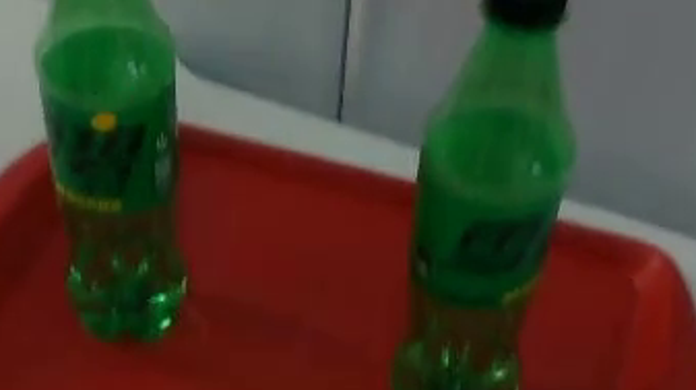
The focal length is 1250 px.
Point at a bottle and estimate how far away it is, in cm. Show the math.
Pixel: (498, 145)
Opposite edges: (419, 175), (557, 209)
Size in pixels = sqrt((557 - 419)^2 + (209 - 175)^2) = 142 px
Actual size ≈ 5.7 cm
Depth = focal length * actual size / size in pixels = 1250 * 5.7 / 142 = 50.2 cm
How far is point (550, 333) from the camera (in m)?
0.657
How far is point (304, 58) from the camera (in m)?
0.803
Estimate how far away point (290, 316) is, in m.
0.664
